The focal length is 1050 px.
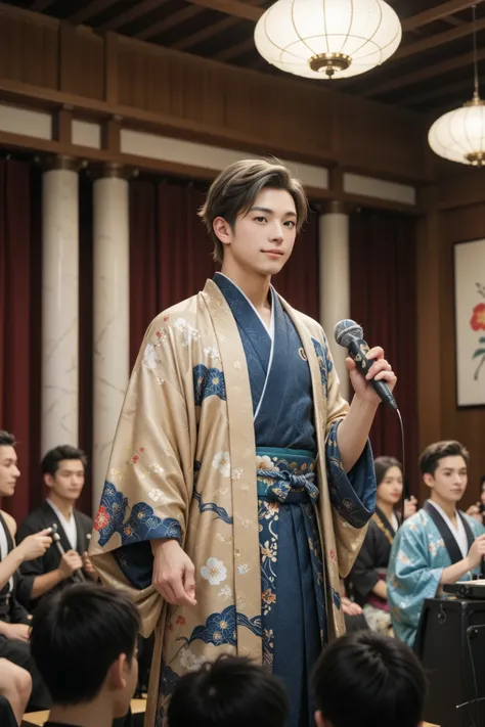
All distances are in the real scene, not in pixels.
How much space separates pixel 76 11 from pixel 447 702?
13.3 feet

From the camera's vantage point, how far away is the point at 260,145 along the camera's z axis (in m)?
6.51

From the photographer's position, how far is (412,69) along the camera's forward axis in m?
6.80

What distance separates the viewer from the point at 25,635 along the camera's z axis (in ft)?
14.0

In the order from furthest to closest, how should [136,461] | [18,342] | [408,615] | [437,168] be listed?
[437,168] → [18,342] → [408,615] → [136,461]

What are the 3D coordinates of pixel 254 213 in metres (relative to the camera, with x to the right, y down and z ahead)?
(0.02, -0.32, 2.22)

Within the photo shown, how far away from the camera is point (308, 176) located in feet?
22.6

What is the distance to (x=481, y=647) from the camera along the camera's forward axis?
3842 mm

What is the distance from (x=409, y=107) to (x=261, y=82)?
1.35 m

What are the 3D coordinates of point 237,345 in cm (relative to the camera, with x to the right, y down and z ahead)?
(-1, -4, 218)

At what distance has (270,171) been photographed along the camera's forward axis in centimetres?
222

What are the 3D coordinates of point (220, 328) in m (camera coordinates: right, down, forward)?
(-0.05, -0.07, 2.19)

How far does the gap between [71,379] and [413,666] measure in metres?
4.32

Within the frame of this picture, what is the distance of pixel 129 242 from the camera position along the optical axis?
634cm

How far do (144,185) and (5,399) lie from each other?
5.27 ft

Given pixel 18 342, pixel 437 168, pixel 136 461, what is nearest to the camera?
pixel 136 461

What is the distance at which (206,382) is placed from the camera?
2.13 meters

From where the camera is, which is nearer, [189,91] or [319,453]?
[319,453]

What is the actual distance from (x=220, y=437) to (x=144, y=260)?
175 inches

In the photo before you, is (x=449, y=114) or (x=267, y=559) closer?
(x=267, y=559)

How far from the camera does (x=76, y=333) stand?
583 cm

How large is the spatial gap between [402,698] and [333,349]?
17.3ft

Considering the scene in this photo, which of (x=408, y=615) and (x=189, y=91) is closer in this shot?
(x=408, y=615)
